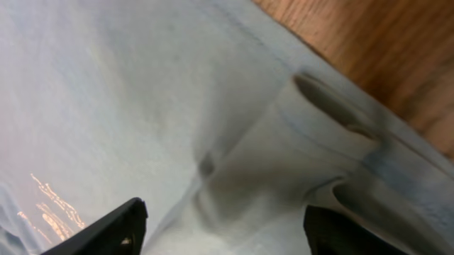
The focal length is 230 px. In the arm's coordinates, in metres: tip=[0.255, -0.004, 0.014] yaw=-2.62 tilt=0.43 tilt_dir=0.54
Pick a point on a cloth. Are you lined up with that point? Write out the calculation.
Cloth: pixel (144, 81)
Where the gripper would land: (244, 179)
Offset right in the picture ≈ -0.058 m
Offset up in the picture ≈ 0.042 m
Picture right, in the arm's axes = (cos(yaw), sin(yaw)) = (cos(-2.62), sin(-2.62)) = (-0.867, -0.498)
Picture up, in the arm's axes = (-sin(yaw), cos(yaw)) = (0.498, -0.867)
Move = offset right · picture right + offset up · picture up = -0.058 · (-0.867, -0.498) + 0.042 · (0.498, -0.867) = (0.071, -0.008) m
Target = tip + move = (0.255, -0.004) + (0.071, -0.008) = (0.326, -0.012) m
Length of the move = √(0.071² + (-0.008)²) = 0.071 m
Lined up (within 0.02 m)? 0.071 ≥ 0.02, so no
